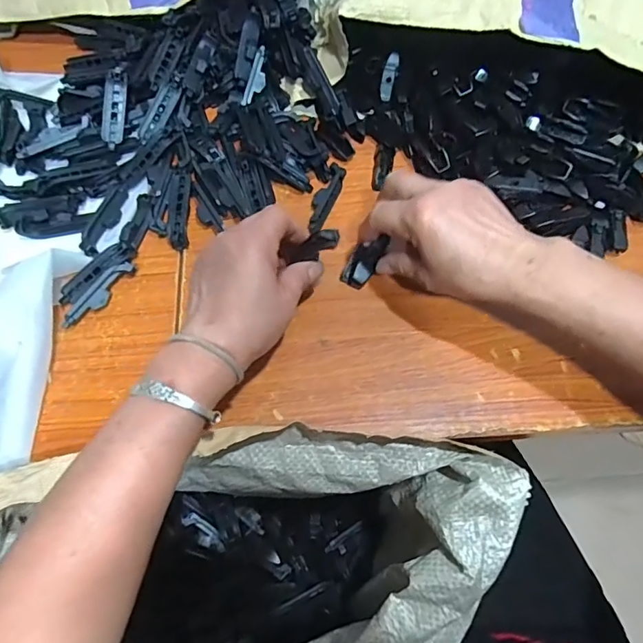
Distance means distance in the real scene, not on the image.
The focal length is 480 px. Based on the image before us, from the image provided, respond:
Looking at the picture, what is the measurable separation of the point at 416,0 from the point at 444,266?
23.7 centimetres

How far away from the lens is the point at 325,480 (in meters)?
0.37

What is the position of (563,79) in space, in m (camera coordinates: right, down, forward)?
(0.224, -0.224, 0.445)

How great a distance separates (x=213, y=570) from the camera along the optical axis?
1.510 ft

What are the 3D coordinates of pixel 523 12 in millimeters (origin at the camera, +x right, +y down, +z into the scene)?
(163, -249, 386)

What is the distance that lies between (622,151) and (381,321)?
0.30 meters

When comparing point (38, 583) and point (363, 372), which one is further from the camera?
point (363, 372)

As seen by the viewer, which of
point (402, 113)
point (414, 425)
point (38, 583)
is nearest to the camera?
point (38, 583)

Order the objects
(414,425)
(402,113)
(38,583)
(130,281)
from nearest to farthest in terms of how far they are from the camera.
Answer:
(38,583), (414,425), (130,281), (402,113)

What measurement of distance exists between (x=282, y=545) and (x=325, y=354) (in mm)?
226

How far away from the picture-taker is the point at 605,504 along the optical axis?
87.4 centimetres

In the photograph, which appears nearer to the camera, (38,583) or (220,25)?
(38,583)

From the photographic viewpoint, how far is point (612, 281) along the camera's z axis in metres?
0.30

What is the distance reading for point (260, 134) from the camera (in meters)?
0.44

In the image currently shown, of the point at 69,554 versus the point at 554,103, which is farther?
the point at 554,103

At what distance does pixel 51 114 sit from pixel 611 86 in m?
0.55

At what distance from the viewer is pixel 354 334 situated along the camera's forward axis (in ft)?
1.32

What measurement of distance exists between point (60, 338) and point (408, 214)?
0.996 ft

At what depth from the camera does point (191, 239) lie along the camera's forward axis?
44.2cm

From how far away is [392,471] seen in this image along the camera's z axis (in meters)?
0.36

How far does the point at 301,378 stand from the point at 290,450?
5.7 centimetres

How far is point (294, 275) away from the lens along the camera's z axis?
361 mm

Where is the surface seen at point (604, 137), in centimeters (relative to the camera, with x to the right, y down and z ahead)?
(27.3, -17.8, 46.4)
